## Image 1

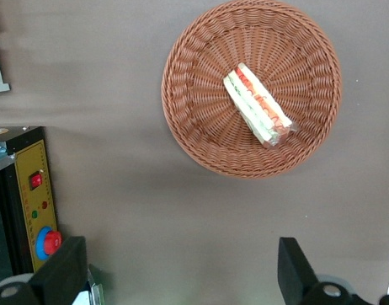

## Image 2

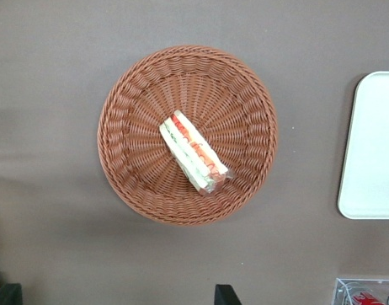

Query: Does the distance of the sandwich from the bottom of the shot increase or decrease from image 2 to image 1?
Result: Increase
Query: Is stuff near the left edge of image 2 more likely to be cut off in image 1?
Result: No
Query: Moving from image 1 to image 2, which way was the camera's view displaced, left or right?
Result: Right
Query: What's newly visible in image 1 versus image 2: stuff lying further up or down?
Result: Down
